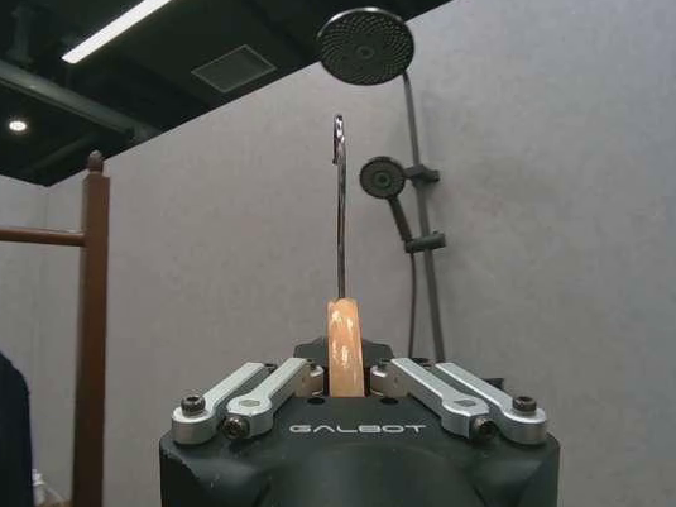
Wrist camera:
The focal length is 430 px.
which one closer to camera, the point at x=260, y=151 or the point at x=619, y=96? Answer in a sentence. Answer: From the camera's viewpoint, the closer of the point at x=260, y=151 and the point at x=619, y=96 is the point at x=619, y=96.
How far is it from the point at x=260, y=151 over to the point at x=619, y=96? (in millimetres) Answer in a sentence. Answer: The distance from the point at x=260, y=151 to the point at x=619, y=96 is 1063 mm.
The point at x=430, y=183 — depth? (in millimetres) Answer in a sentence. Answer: From the viewpoint of this photo, the point at x=430, y=183 is 1183 mm away.
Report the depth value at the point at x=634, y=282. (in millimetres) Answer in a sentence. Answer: The z-distance from the camera to the point at x=634, y=282 is 896 mm.
